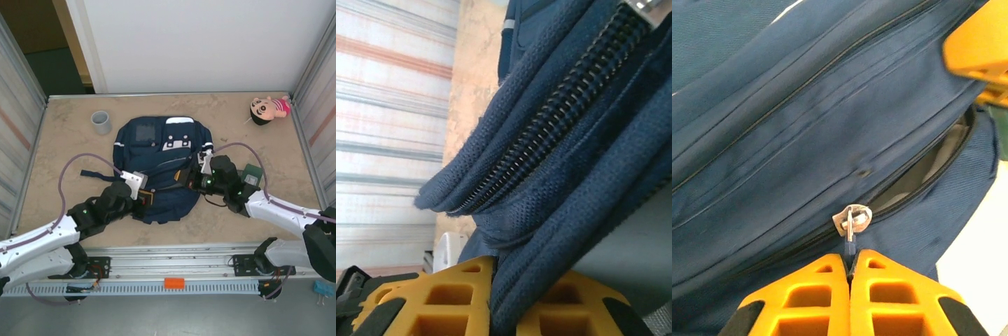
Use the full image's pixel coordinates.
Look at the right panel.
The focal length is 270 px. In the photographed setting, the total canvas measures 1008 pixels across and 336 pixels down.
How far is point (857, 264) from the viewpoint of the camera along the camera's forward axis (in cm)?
8.0

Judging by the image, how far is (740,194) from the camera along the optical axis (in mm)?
118

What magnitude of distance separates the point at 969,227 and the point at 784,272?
21.8cm

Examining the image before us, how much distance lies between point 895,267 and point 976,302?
8.50 inches

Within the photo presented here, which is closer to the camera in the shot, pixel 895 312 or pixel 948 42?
pixel 895 312

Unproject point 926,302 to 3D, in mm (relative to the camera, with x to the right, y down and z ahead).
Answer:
(20, 30, 61)

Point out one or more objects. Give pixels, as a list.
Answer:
- silver zipper slider (853,219)

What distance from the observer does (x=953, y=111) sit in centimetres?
12.0

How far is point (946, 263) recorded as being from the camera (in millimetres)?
249

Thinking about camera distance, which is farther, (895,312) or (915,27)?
(915,27)

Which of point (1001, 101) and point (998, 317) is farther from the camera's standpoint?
point (998, 317)

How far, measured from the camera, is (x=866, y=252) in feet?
0.295

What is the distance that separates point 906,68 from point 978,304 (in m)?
0.229

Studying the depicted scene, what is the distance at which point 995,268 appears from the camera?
26.2 centimetres

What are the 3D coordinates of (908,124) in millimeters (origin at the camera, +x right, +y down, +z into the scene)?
(29, -18, 116)

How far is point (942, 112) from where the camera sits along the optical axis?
0.119 meters

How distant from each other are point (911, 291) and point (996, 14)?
4.14 inches

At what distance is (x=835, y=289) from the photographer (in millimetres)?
68
